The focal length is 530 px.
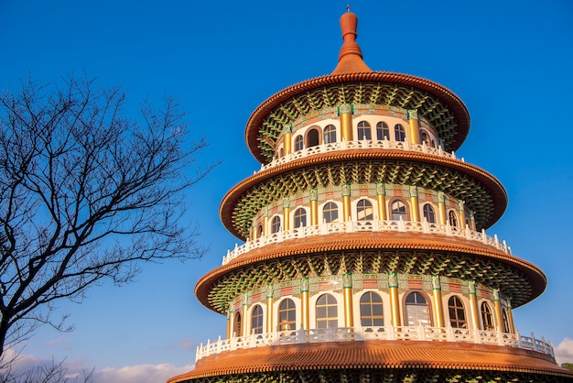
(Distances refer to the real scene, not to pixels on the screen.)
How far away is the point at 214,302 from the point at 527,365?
50.1 feet

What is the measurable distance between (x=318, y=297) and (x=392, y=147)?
7755 millimetres

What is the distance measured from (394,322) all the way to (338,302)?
2.38m

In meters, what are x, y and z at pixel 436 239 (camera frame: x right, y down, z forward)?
(6.07, 1.95, 21.41)

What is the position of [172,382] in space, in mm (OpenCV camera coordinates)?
(-4826, 8082, 22344)

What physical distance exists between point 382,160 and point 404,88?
16.7ft

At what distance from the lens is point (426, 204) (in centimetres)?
2458

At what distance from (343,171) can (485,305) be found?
8.46 meters

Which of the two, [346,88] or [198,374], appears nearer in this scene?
[198,374]

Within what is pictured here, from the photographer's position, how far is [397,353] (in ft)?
58.0

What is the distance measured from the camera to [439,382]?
58.7 ft

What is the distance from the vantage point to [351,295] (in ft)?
69.4

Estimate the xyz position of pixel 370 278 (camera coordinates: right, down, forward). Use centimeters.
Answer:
(338, 349, 2131)

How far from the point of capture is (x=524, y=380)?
732 inches

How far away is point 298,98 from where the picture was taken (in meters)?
27.6

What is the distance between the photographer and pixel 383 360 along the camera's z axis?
17125 mm

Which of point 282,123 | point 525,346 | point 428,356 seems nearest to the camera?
point 428,356

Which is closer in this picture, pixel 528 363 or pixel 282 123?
pixel 528 363

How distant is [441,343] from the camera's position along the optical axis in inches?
731

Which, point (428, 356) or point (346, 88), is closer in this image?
point (428, 356)

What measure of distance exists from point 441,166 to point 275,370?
12126 millimetres

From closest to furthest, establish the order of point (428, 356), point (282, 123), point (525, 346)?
point (428, 356) → point (525, 346) → point (282, 123)

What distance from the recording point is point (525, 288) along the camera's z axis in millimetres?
24750
